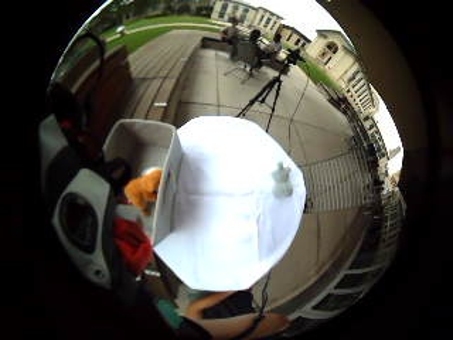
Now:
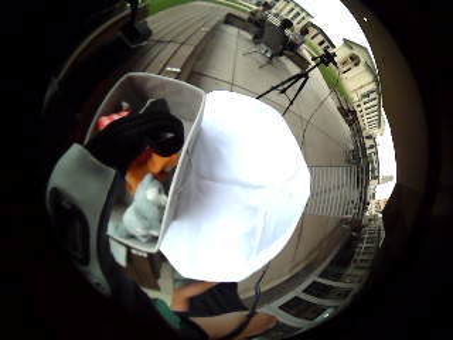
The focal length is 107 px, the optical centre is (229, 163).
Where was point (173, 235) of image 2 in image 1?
[173, 247]
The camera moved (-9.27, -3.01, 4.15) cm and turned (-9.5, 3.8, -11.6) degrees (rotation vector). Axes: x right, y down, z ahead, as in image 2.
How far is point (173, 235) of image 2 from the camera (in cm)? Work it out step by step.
Match in image 1: (173, 247)
Lens distortion: too large to triangulate
Depth by eye ≈ 28.2 cm
